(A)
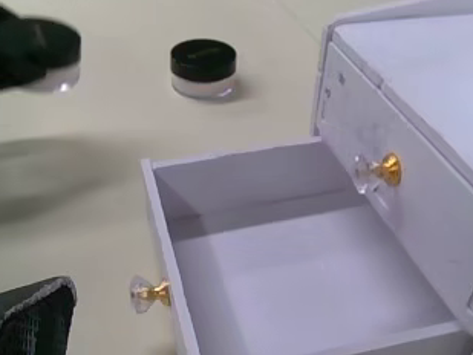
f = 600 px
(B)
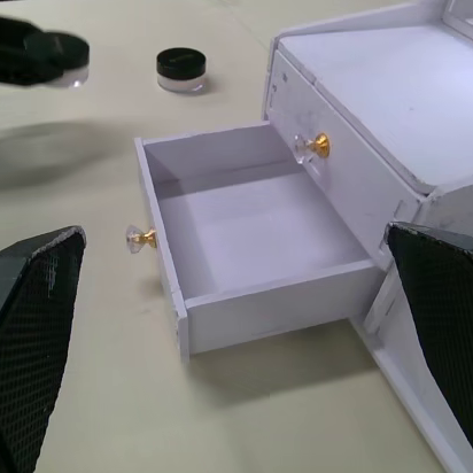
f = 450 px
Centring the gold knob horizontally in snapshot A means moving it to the right.
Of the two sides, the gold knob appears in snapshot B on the left.
